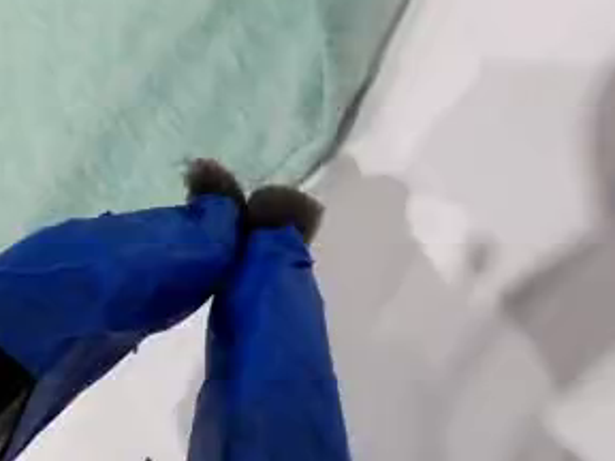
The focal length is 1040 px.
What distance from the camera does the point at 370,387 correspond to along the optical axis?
19.2 cm

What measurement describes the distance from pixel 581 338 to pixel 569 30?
0.05 m

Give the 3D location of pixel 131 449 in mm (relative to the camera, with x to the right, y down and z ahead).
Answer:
(-38, 48, 223)

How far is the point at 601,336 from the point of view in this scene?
17.1 cm

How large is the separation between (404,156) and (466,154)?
0.039 ft

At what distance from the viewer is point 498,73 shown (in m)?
0.18

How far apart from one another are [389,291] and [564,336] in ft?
0.11

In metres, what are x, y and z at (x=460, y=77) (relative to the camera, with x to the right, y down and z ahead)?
(0.026, -0.026, 0.188)

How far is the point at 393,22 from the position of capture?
19.8 centimetres

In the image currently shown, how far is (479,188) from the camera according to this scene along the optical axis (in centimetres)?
18.4

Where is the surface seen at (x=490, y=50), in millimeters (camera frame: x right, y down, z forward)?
(31, -31, 185)

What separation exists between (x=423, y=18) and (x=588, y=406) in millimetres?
74

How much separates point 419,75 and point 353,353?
0.169 feet

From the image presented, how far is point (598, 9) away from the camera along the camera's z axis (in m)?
0.18

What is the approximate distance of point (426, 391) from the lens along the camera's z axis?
0.19m

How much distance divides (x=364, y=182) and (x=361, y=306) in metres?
0.02

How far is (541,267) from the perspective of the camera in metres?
0.18

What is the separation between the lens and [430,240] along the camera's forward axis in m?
0.19
